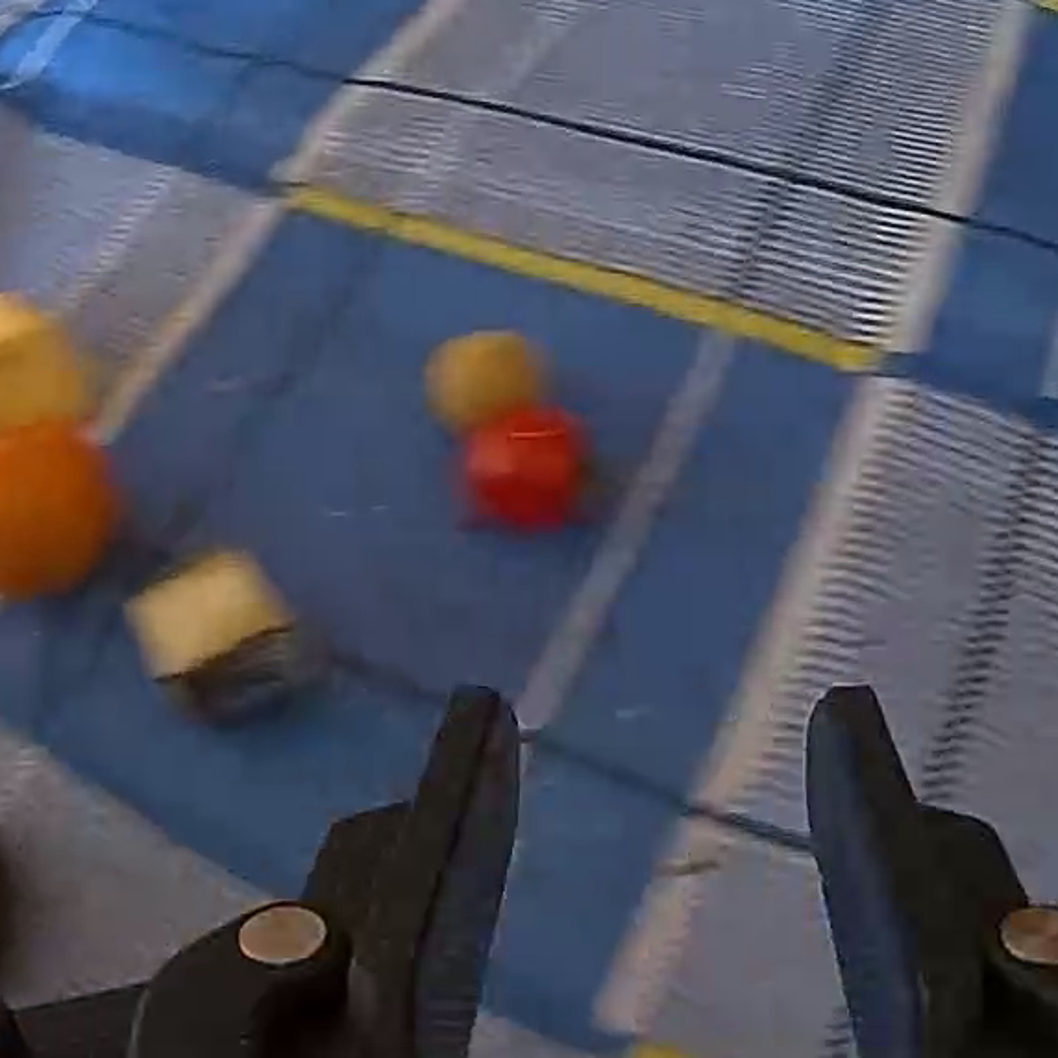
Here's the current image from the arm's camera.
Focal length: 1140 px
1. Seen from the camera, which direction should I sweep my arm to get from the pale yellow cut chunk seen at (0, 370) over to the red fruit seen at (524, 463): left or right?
right
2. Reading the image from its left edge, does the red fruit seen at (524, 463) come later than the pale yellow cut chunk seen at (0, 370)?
yes
